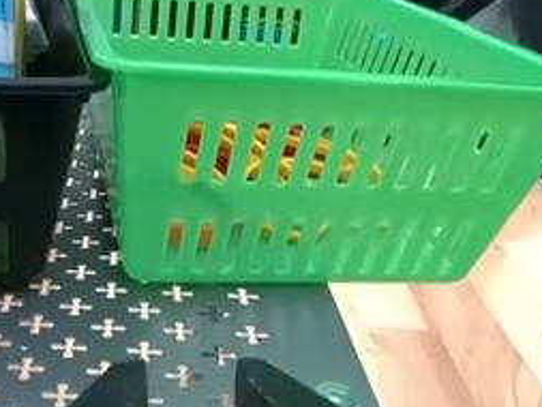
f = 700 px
[INFO] distance between the surface at <285, 399> and the surface at <470, 337> (millimeters): 400
[INFO] distance between the surface at <292, 388> and the surface at <487, 335> (millimeters): 406
[INFO] distance between the surface at <373, 356> and the surface at <485, 311> (millimeters): 108
